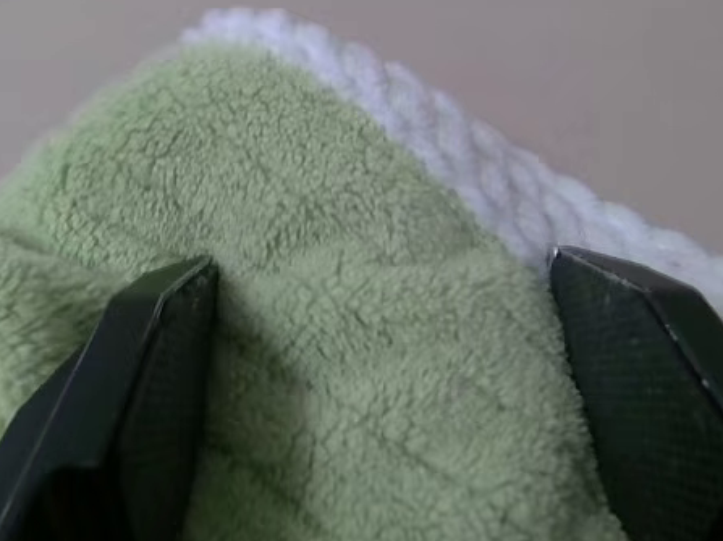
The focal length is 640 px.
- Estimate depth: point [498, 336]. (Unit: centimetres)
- 8.8 centimetres from the camera.
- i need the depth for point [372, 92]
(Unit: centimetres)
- Estimated at 11.1 centimetres.
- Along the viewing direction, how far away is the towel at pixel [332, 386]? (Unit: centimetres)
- 8.5 centimetres from the camera.
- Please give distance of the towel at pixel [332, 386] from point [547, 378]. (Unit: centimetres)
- About 2.8 centimetres apart.
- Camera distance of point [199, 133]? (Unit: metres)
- It's 0.105 metres away.
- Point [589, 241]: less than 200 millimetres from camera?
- yes
